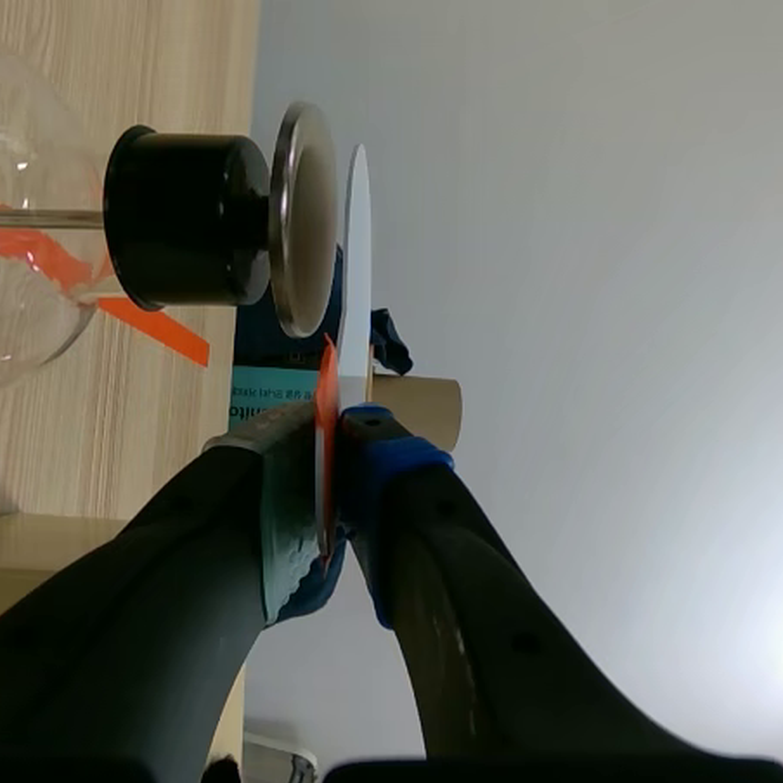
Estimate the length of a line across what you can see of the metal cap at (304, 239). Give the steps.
Physical size ≈ 4.7 cm
Edge pixels: (304, 103), (304, 336)
Size in the image = 336 - 103 = 233 px
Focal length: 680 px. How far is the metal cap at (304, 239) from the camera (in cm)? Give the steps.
Distance = focal length * physical size / size in the image = 680 * 4.7 / 233 = 13.7 cm
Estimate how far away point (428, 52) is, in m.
0.910
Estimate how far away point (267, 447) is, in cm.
10.2
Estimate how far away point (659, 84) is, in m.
0.903
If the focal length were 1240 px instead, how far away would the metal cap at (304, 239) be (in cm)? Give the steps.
Distance = focal length * physical size / size in the image = 1240 * 4.7 / 233 = 25.0 cm
